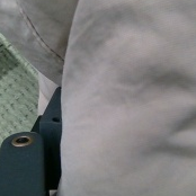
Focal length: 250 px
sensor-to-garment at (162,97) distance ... 6 cm.
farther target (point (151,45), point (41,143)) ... Point (41,143).
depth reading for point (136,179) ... 6 cm.
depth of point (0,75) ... 37 cm.
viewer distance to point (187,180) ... 5 cm.
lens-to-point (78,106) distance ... 7 cm.
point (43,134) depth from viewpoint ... 9 cm.
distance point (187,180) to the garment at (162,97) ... 2 cm.
